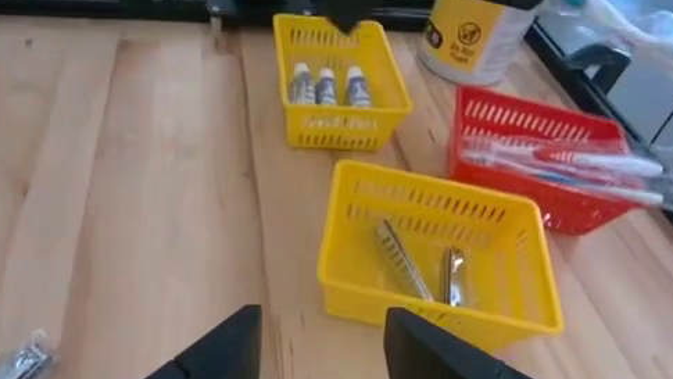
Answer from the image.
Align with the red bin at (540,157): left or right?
right
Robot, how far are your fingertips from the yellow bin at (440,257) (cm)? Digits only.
27.4
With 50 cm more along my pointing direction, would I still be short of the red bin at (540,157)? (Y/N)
N.
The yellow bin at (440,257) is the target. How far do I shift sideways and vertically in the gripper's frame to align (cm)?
10.9 right, 8.0 down
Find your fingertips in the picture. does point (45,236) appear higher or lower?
Higher.
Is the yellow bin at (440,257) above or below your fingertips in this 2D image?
Above.
